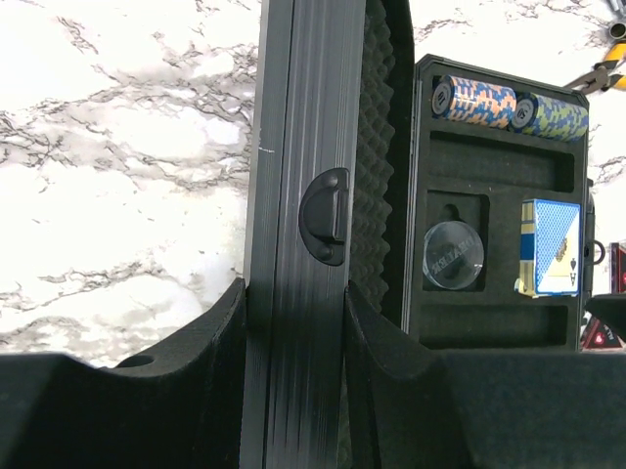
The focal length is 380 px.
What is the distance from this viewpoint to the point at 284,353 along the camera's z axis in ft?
0.443

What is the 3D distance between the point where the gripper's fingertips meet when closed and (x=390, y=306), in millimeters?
204

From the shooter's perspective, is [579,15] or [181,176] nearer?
[181,176]

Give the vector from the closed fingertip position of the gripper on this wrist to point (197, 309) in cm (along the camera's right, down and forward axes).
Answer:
(-10.5, 4.7, 20.9)

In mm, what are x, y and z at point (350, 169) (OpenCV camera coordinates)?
(12, -25, 136)

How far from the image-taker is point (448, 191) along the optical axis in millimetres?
356

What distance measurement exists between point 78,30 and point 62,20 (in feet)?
0.050

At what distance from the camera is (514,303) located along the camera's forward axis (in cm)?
37.3

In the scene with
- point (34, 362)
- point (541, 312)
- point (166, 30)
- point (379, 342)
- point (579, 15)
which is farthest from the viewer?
point (579, 15)

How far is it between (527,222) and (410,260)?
127 millimetres

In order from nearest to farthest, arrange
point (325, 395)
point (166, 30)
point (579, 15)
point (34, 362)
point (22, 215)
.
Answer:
1. point (34, 362)
2. point (325, 395)
3. point (22, 215)
4. point (166, 30)
5. point (579, 15)

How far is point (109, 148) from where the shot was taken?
13.46 inches

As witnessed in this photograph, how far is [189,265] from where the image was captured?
0.357 metres

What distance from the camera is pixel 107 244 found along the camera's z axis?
1.117 feet

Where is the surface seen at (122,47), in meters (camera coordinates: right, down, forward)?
(-0.177, -0.175, 0.346)

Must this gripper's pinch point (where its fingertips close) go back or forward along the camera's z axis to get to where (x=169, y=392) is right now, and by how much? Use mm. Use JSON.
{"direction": "back", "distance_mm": 91}

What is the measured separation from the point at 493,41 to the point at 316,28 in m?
0.392

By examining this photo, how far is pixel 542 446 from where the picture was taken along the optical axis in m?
0.029

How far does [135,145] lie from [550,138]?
1.326 ft

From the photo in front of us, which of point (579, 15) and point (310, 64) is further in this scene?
point (579, 15)

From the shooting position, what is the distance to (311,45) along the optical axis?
0.136 metres

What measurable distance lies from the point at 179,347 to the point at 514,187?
0.372 meters

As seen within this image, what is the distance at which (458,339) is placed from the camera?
372 millimetres

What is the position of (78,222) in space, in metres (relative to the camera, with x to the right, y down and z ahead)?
(-0.210, -0.015, 0.336)

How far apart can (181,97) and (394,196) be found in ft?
0.716

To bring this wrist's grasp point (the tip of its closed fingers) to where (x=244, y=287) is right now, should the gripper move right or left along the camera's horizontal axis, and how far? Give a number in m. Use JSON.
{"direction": "left", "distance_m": 0.019}

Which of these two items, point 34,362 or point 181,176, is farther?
point 181,176
